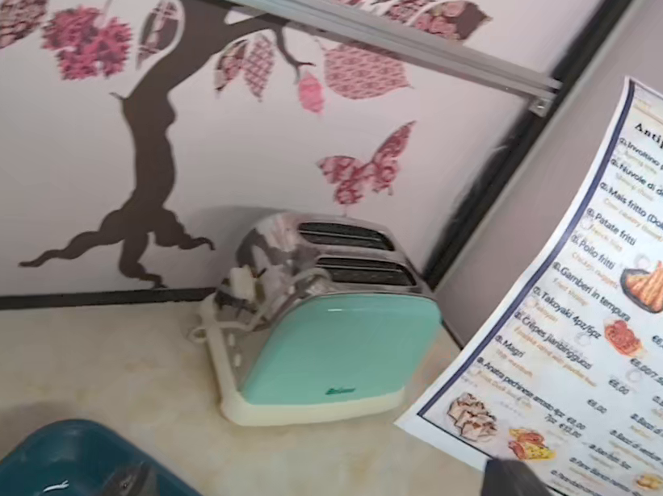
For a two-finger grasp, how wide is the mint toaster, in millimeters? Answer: 300 mm
